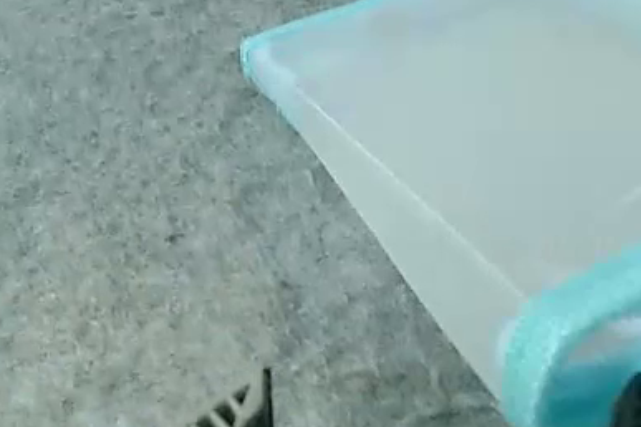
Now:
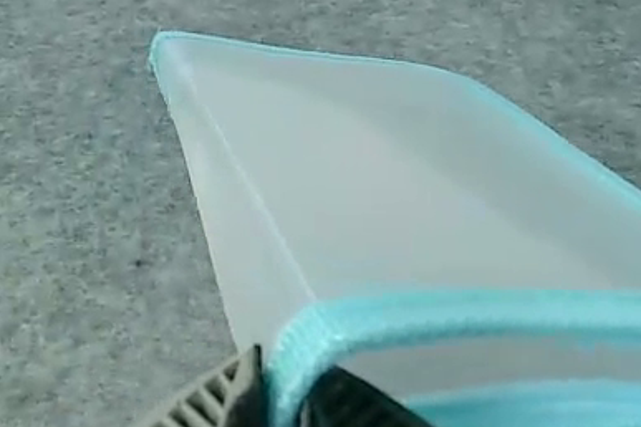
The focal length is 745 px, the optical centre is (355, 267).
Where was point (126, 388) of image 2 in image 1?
[192, 351]
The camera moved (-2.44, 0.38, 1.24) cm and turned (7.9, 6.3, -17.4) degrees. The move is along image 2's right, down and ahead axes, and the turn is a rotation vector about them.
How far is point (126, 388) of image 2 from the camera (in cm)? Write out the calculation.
In image 1: (192, 351)
Lens distortion: small
Corrected for the turn = (192, 351) rotated by (-7.9, -6.3, 17.4) degrees = (65, 391)
Disparity in x = 65 - 126 = -61 px
Pixels from centre = 65 - 355 = -290 px
Depth = (focal length * move right - pixels from centre * move ahead) / disparity = (745 * (-2.44) - (-290) * 1.24) / (-61) = (-1817.8 - (-359.6)) / (-61) = -1458.2 / (-61) = 23.9 cm
